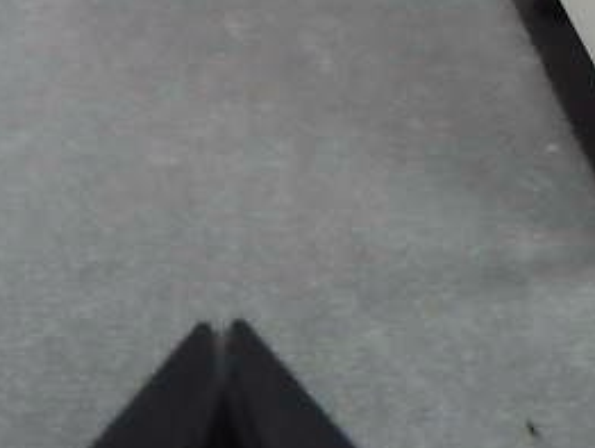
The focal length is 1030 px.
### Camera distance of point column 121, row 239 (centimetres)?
31.3

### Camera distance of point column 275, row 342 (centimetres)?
29.0

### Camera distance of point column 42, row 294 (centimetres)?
29.1

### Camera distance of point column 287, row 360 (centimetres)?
28.6

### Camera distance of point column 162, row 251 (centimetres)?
31.2

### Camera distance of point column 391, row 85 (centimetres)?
40.3

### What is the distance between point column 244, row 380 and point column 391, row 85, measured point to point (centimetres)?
30.6

